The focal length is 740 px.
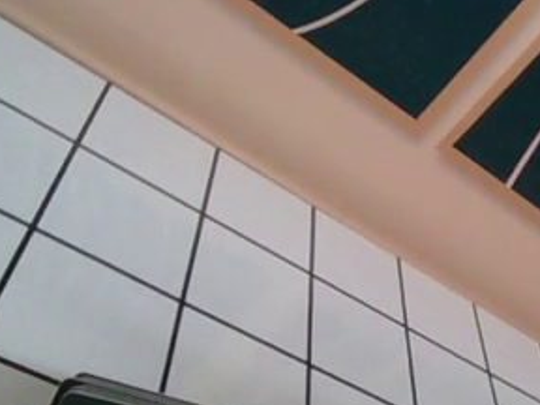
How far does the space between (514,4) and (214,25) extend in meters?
0.24

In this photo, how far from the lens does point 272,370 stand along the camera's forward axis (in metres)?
0.49

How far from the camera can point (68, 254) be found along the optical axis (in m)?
0.46

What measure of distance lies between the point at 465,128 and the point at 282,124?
0.537 feet

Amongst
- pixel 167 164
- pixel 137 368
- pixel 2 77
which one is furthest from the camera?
pixel 167 164

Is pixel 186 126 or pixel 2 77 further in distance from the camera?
pixel 186 126

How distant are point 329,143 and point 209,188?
131mm

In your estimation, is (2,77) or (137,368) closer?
(137,368)

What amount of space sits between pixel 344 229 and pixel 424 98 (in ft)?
0.45

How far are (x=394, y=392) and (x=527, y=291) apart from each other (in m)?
0.27

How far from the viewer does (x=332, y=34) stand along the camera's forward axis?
623 millimetres

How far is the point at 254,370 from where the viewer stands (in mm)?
479

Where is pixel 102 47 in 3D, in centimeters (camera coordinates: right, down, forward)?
(-13.1, -12.2, 63.4)

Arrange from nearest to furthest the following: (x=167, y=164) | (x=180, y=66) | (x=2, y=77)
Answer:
1. (x=2, y=77)
2. (x=167, y=164)
3. (x=180, y=66)

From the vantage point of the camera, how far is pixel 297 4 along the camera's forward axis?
0.61 meters

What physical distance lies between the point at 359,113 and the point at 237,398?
300 mm

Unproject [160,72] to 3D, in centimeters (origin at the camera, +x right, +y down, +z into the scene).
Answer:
(-8.7, -10.6, 64.5)

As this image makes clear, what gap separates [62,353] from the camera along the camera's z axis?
0.41 metres

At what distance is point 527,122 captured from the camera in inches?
25.65

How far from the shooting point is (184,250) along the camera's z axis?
52.8cm

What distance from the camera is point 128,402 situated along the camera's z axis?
254 millimetres

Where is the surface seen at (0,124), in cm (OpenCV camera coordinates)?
(-17.0, -4.8, 51.4)

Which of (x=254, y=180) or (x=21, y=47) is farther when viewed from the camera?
(x=254, y=180)
